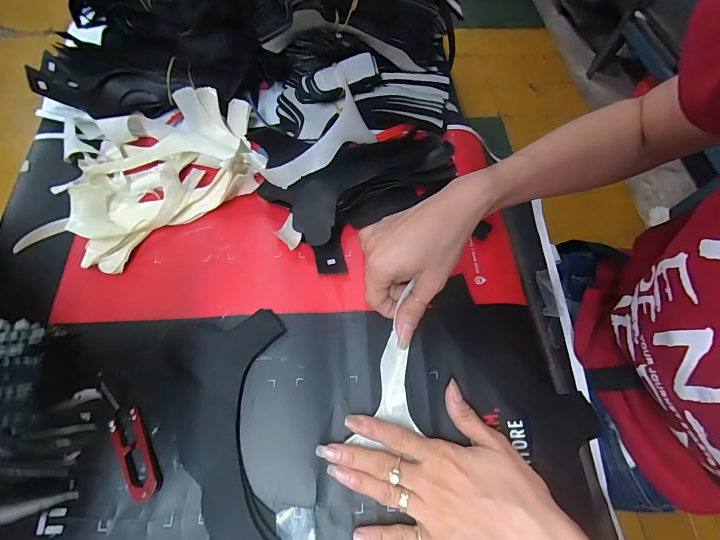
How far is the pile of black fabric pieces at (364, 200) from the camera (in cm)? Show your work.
Endpoints: (261, 184), (448, 182)
Actual size ≈ 19.7 cm
Size in pixels = √((448 - 261)² + (184 - 182)²) = 187 px
Focal length ≈ 350 px
Distance from the camera = focal length × actual size / size in pixels = 350 × 19.7 / 187 = 36.9 cm
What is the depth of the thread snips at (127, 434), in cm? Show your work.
Endpoints: (103, 380), (143, 502)
Actual size ≈ 10.2 cm
Size in pixels = √((143 - 103)² + (502 - 380)²) = 128 px
Distance from the camera = focal length × actual size / size in pixels = 350 × 10.2 / 128 = 27.9 cm
